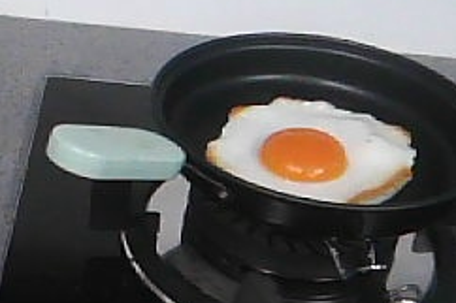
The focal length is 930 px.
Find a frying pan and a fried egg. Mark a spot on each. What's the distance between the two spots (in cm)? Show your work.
Frying pan: at (221, 74), depth ≈ 50.1 cm
Fried egg: at (304, 149), depth ≈ 44.1 cm
Gap across the image ≈ 5.3 cm
Depth gap = 50.1 - 44.1 = 6.0 cm
Total distance = √(gap across the image² + depth gap²) = √(5.3² + 6.0²) = 8.0 cm
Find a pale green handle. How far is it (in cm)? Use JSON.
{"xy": [95, 153], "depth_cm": 34.8}
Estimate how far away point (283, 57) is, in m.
0.510
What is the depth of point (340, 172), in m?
0.435
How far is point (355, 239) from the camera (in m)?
0.399
